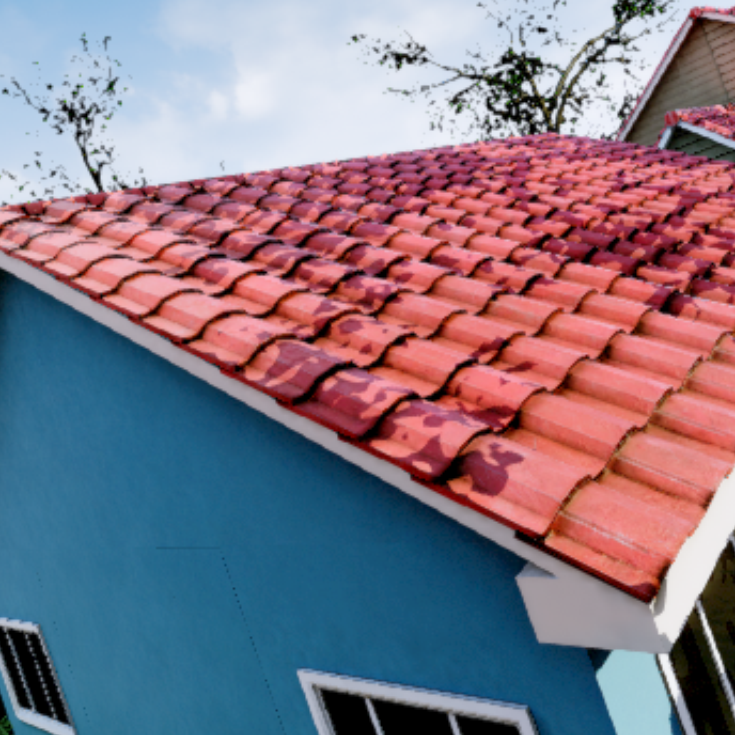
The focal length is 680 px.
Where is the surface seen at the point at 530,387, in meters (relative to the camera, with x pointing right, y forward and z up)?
(0.92, 3.78, -0.10)

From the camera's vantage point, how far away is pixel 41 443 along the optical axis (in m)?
7.51

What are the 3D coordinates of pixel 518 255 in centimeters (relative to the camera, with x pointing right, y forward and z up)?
(136, 595, 101)

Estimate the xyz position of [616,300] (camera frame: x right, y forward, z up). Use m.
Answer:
(1.89, 4.97, 0.51)

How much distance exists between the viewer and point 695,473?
3.15m

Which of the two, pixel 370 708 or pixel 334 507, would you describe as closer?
pixel 334 507

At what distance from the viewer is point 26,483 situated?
8128 millimetres

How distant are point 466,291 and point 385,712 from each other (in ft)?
9.08

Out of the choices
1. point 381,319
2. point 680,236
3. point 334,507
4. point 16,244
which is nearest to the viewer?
point 334,507

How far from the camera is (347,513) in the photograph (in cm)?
439

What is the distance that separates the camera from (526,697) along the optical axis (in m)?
3.80

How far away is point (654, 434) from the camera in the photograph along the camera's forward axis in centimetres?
363

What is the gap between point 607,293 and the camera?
5.38 meters

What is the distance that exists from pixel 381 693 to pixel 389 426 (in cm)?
199

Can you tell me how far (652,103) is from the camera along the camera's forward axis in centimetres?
1858

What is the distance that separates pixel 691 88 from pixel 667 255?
15.0 metres

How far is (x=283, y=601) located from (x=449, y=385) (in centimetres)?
217

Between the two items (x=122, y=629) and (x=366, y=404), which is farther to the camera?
(x=122, y=629)

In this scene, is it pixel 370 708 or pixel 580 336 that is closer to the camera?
pixel 580 336

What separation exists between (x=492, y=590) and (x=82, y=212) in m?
5.05

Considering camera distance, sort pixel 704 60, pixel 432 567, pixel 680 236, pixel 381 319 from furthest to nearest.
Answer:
pixel 704 60 > pixel 680 236 > pixel 381 319 > pixel 432 567

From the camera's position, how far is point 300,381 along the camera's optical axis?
13.0 ft

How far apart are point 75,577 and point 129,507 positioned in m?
1.84
